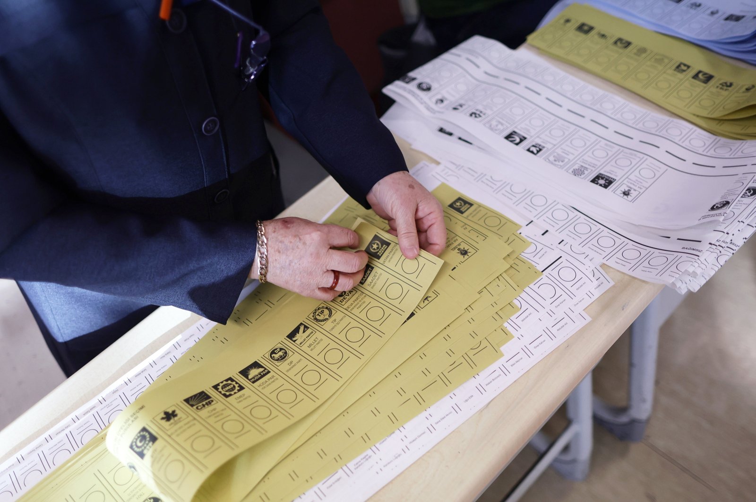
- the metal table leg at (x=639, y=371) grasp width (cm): 4.1
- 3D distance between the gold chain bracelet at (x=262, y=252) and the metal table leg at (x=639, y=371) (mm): 637
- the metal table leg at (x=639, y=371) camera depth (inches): 41.8
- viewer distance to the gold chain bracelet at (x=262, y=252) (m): 0.699
